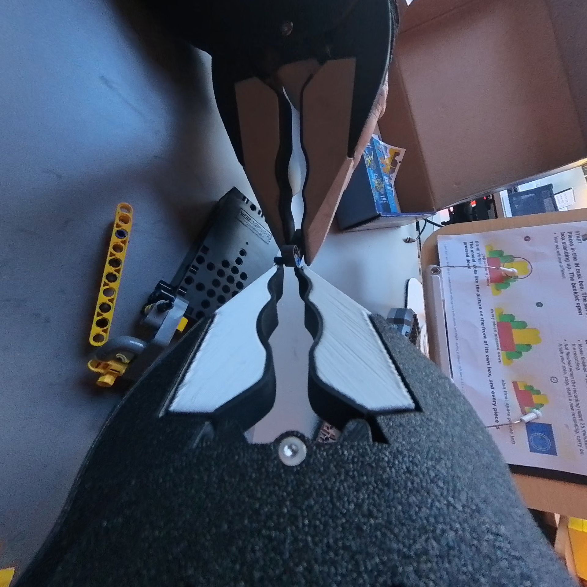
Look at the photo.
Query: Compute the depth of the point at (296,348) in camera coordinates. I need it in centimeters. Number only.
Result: 24.0
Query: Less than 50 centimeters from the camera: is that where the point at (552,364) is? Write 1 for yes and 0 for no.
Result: 1
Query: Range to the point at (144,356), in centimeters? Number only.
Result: 12.7
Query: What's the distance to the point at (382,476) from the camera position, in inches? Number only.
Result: 1.9
